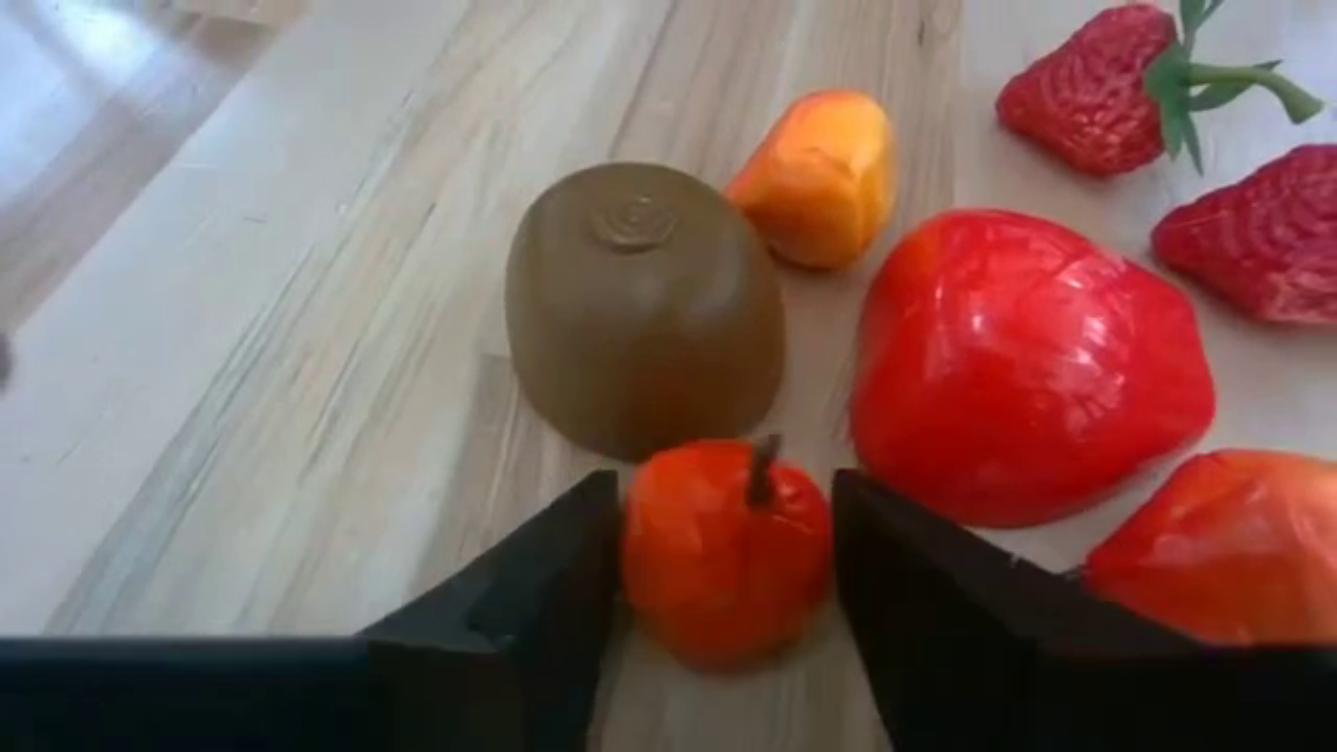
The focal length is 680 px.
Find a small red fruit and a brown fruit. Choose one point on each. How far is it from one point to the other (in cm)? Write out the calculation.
Small red fruit: at (723, 548), depth: about 8.9 cm
Brown fruit: at (646, 306), depth: about 9.8 cm
Offset across the image: about 3.5 cm
Depth offset = 9.8 - 8.9 = 0.9 cm
Total distance = sqrt(offset across the image^2 + depth offset^2) = sqrt(3.5^2 + 0.9^2) = 3.6 cm
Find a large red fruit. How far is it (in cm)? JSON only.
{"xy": [1024, 364], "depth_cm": 9.7}
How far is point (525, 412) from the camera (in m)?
0.120
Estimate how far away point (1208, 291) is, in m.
0.132
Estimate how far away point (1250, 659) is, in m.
0.038
